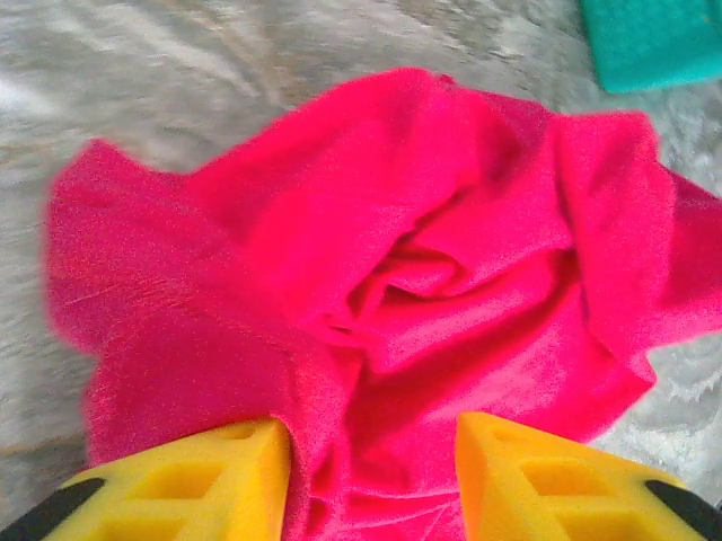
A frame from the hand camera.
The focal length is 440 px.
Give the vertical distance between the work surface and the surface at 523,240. 0.085 m.
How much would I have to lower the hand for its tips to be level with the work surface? 0.130 m.
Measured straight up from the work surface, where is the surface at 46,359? 0.000 m.
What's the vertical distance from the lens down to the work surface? 0.211 m.
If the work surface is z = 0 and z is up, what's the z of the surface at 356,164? 0.070 m.
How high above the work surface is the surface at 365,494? 0.027 m.
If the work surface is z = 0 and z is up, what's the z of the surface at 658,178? 0.118 m.
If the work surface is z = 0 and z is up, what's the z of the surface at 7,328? 0.000 m.
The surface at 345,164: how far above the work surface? 0.070 m.
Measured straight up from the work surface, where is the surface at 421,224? 0.064 m.
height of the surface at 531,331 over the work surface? 0.070 m.
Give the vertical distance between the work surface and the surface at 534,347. 0.069 m.
